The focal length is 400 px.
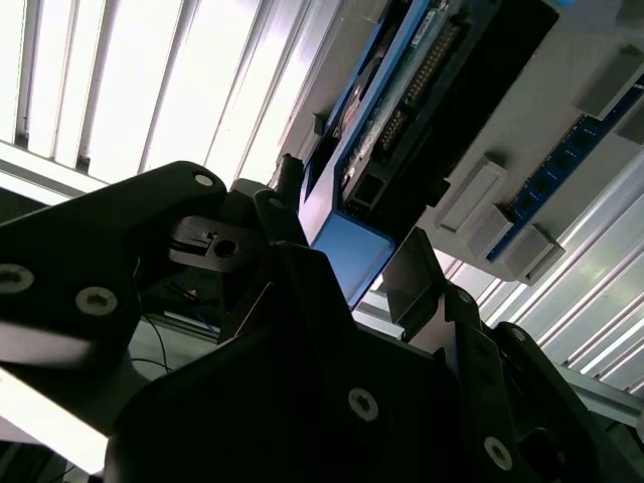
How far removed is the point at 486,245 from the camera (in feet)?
0.879

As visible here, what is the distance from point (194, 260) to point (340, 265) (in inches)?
1.70

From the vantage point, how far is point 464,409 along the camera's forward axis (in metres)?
0.073

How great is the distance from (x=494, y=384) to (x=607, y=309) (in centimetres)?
32.4

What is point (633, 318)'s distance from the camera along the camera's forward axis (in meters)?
0.336

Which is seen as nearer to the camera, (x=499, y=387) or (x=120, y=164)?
(x=499, y=387)

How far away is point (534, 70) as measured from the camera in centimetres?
23.1

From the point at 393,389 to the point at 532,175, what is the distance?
0.234 metres

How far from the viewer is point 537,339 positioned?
0.348 metres

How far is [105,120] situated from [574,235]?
0.339 m

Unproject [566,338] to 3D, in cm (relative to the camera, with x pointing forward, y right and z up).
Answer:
(34.9, 21.7, -8.8)

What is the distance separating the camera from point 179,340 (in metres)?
1.271

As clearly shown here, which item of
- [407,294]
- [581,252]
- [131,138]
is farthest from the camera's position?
[581,252]

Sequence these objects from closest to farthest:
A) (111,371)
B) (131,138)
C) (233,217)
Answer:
(111,371) < (233,217) < (131,138)

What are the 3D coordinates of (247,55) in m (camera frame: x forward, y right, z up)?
(0.234, -0.044, 0.109)

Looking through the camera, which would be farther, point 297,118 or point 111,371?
point 297,118

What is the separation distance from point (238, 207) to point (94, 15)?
0.640 feet

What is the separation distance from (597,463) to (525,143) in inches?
8.55

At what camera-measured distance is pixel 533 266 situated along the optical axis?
27.4 cm

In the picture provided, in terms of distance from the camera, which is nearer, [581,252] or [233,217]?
[233,217]

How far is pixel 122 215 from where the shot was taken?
8.1 cm

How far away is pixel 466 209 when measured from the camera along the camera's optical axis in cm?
26.9

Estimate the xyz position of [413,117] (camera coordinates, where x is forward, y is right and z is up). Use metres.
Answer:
(0.102, 0.024, 0.031)
